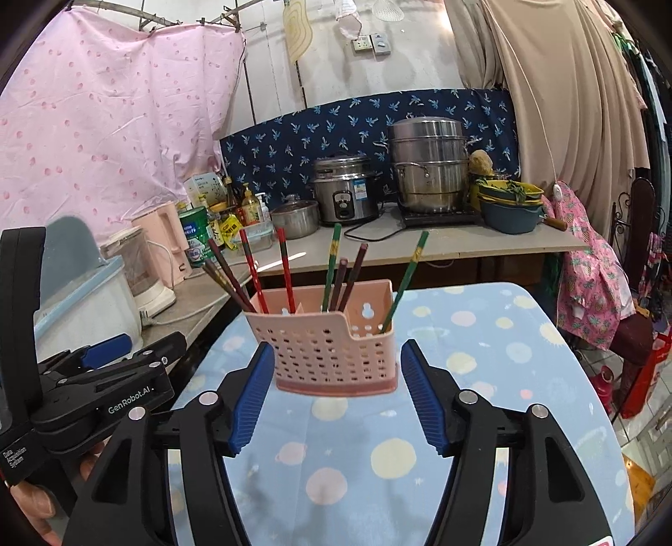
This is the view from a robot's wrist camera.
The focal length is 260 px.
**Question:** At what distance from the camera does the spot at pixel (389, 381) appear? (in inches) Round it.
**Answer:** Around 13 in.

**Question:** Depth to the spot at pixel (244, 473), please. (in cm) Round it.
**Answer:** The spot at pixel (244, 473) sits about 25 cm away.

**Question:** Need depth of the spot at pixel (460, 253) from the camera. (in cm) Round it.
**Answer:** Maybe 62 cm.

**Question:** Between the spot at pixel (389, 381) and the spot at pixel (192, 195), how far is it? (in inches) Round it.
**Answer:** That's roughly 44 in.

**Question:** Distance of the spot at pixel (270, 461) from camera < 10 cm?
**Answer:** No

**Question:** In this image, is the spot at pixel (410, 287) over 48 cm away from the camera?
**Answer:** Yes

